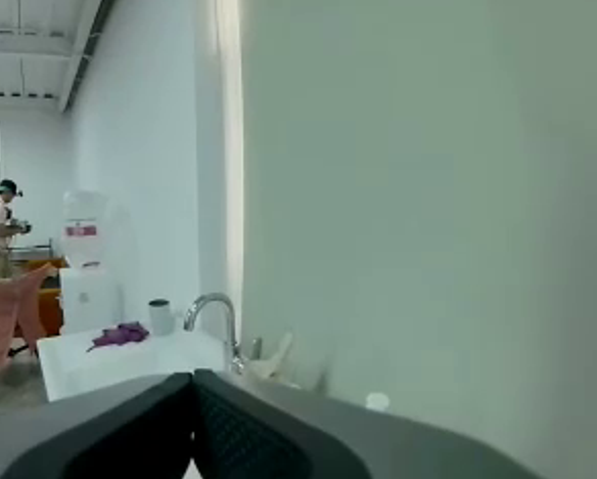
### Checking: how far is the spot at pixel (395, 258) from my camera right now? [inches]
26.9

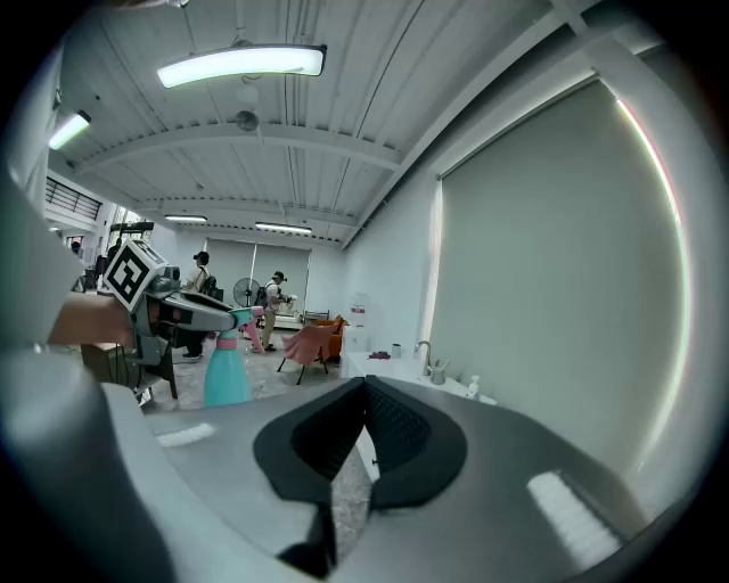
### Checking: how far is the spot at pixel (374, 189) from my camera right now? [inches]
95.9

